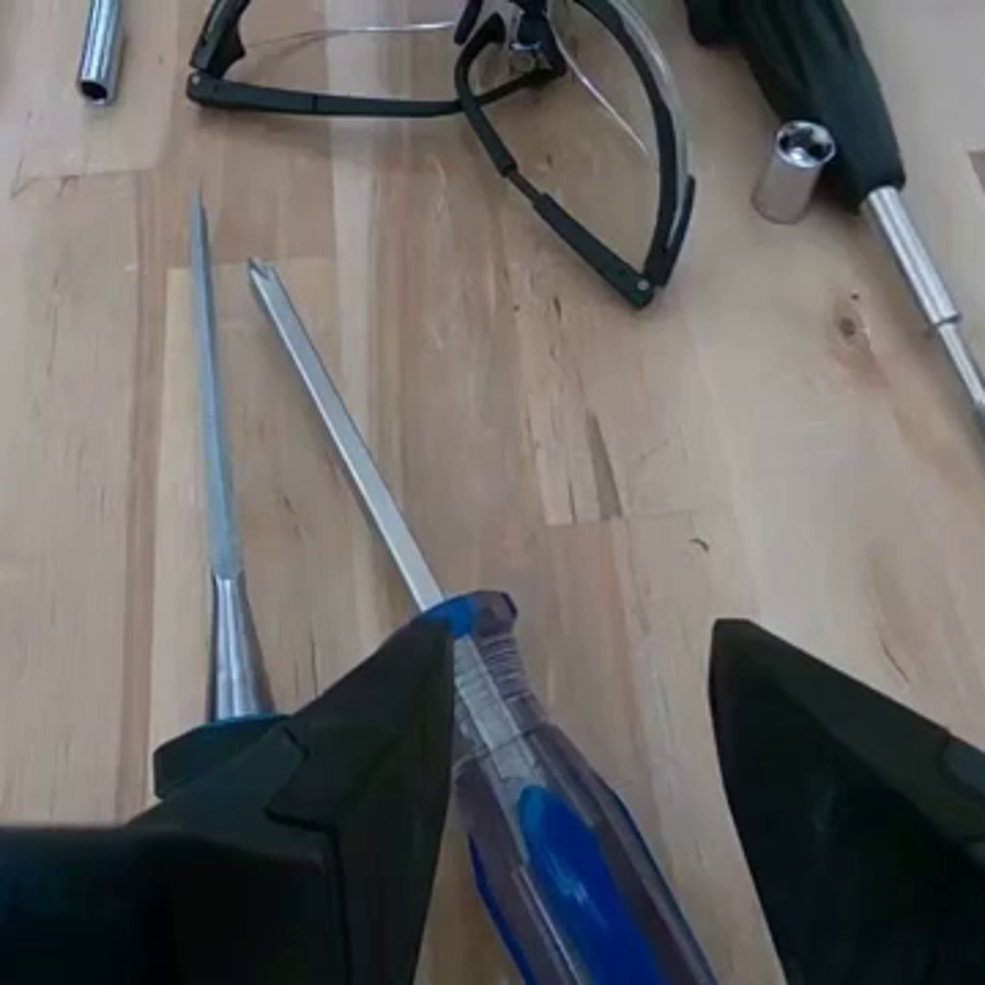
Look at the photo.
How much approach distance remains between the fingertips and the black-handled screwdriver near <800, 42>? Answer in a sentence.

The along-axis distance from the fingertips to the black-handled screwdriver near <800, 42> works out to 172mm.

Which way should I jog the tool to line it up with the black-handled screwdriver near <800, 42>, left or right? Answer in a sentence.

The lateral correction needed for the black-handled screwdriver near <800, 42> is to the right.

Should the gripper go up or down in the onboard camera view so it's aimed squarely at the black-handled screwdriver near <800, 42>? Answer in a sentence.

Pointing the TCP at the black-handled screwdriver near <800, 42> means moving it in the image up.

